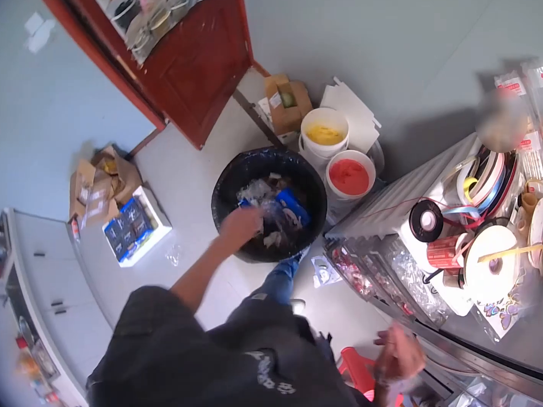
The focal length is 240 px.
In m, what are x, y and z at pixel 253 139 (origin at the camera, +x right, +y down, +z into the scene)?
(-0.139, -0.464, 1.682)

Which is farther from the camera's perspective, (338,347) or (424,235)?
(338,347)

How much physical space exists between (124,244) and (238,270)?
82.4 centimetres

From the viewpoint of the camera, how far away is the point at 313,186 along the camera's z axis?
102.7 centimetres

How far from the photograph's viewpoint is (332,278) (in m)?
1.052

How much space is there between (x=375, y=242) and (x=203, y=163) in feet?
4.406

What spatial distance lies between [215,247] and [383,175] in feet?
3.384

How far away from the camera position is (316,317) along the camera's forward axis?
4.662 feet

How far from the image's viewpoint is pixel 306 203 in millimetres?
1100

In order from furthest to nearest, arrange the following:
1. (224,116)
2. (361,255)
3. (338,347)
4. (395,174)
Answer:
1. (224,116)
2. (338,347)
3. (395,174)
4. (361,255)

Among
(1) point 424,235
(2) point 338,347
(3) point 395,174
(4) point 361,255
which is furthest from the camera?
(2) point 338,347

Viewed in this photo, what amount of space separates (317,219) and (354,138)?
0.421 metres

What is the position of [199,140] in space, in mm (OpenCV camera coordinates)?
(-508, -432, 1549)

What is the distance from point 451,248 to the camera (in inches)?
13.55

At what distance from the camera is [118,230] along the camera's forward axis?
139.8cm

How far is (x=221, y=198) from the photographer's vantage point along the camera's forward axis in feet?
3.506

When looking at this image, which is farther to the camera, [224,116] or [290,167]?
[224,116]

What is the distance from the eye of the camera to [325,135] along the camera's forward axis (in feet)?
3.811

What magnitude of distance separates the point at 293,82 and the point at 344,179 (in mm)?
720

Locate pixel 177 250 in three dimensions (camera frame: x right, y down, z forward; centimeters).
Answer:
(-66.8, 33.3, 154.2)

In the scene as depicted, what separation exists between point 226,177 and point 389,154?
0.776 metres

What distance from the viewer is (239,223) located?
1.714ft
